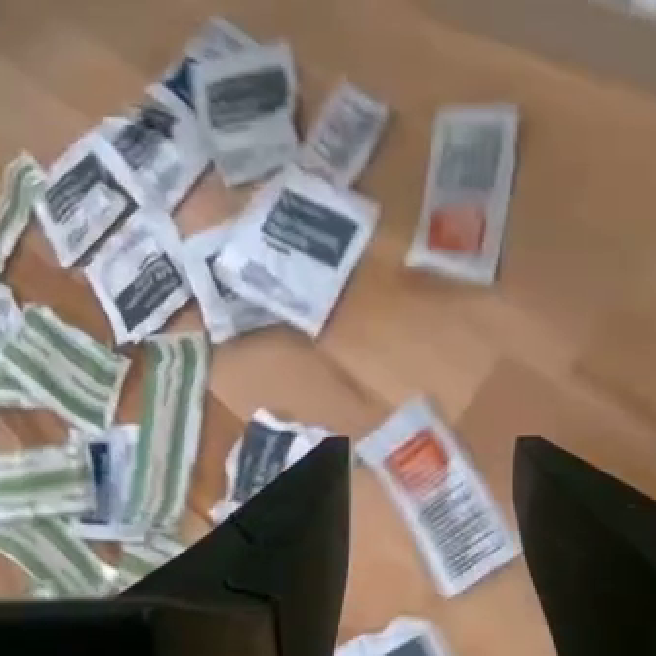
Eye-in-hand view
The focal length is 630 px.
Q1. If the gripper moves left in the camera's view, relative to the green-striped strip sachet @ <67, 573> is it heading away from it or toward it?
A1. toward it

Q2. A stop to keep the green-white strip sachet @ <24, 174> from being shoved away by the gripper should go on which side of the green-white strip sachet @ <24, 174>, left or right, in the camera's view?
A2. left

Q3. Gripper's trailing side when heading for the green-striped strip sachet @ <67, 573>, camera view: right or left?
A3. right

